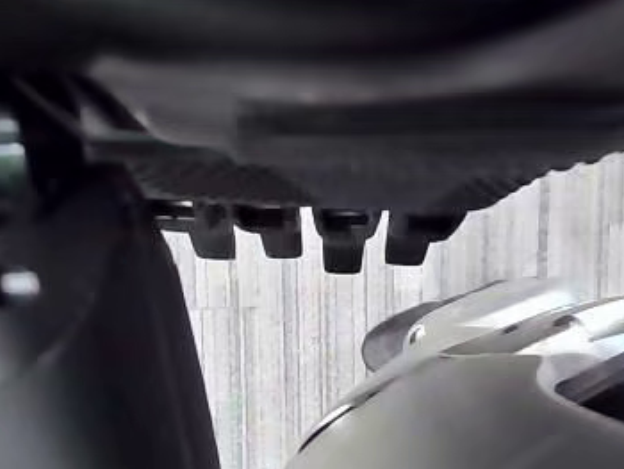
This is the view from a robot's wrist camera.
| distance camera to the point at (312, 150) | 63 millimeters. |
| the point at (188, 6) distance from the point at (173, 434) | 44 millimeters. |
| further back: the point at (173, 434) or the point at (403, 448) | The point at (403, 448). |
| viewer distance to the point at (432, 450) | 114 millimeters. |
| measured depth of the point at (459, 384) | 138 millimeters. |
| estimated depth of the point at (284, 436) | 658 millimeters. |
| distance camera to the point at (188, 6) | 48 millimeters. |
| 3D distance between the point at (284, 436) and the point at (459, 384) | 566 millimeters. |
